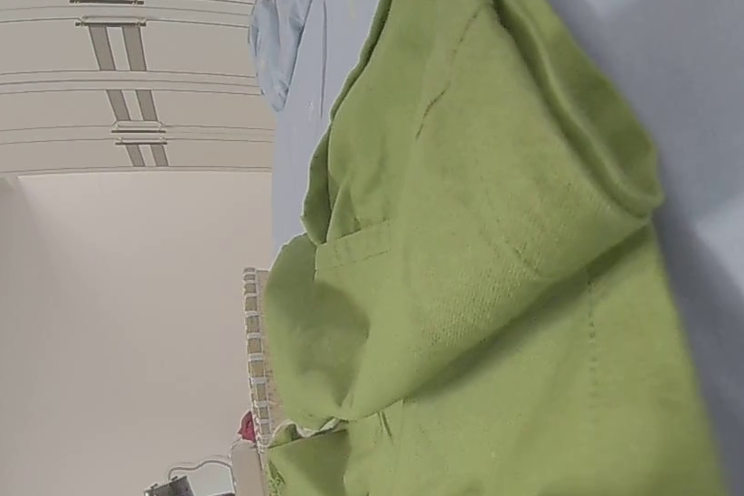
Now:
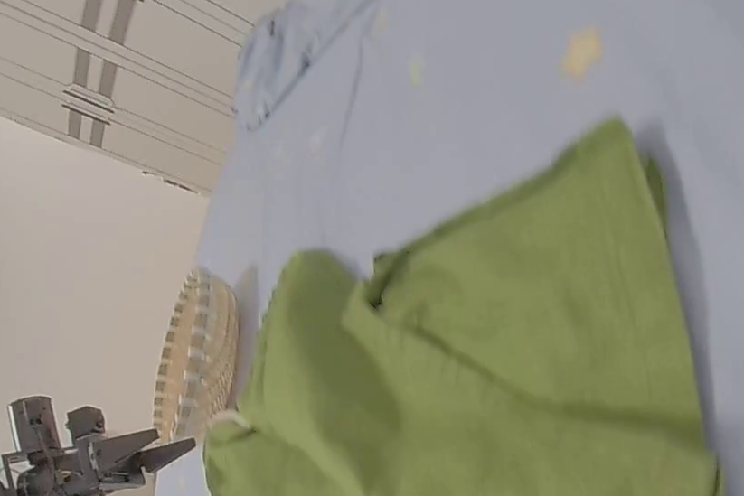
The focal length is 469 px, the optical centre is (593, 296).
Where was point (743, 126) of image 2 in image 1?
out of view
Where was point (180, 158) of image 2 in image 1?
[243, 148]
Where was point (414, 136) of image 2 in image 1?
hidden
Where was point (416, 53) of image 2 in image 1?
out of view
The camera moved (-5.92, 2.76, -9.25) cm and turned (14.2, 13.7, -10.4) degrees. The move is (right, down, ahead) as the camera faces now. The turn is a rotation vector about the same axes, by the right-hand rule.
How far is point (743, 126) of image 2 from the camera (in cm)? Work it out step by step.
Match in image 1: out of view, so can't triangulate
Depth by eye ≈ 19.1 cm
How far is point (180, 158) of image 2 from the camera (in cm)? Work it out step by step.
Match in image 1: (243, 148)
Lens distortion: too large to triangulate
Depth by eye ≈ 167.3 cm
